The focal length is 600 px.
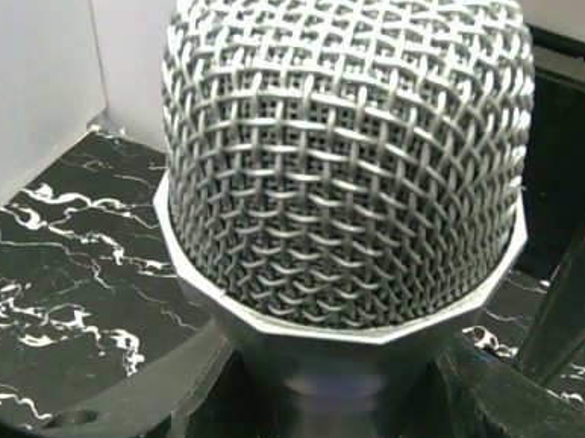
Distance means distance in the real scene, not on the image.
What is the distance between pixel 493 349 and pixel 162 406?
533 millimetres

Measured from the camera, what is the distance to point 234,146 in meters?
0.07

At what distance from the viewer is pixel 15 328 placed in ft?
1.77

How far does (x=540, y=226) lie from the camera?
0.633 feet

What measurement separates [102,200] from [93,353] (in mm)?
197

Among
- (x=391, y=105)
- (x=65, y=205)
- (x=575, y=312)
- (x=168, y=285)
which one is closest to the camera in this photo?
(x=391, y=105)

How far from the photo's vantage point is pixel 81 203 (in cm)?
65.8

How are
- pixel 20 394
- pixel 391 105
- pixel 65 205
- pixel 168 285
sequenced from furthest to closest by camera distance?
pixel 65 205
pixel 168 285
pixel 20 394
pixel 391 105

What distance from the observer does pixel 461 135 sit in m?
0.06

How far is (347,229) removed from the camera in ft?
0.22

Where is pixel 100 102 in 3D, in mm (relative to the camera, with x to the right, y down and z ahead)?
(-239, -146, 768)

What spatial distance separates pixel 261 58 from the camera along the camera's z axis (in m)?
0.06

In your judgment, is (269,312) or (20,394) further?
(20,394)

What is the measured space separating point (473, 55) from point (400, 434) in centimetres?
8.0

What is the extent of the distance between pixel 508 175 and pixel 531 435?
0.100 feet

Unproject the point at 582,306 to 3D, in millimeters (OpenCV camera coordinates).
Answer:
(81, 25, 159)

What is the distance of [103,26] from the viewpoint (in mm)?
701

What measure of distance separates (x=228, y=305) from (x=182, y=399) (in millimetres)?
15

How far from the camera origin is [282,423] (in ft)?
0.35

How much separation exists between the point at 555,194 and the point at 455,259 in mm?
121

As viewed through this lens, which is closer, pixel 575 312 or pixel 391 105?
pixel 391 105

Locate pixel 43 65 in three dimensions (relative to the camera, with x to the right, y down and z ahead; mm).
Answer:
(-263, -162, 653)

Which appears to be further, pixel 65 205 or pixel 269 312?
pixel 65 205
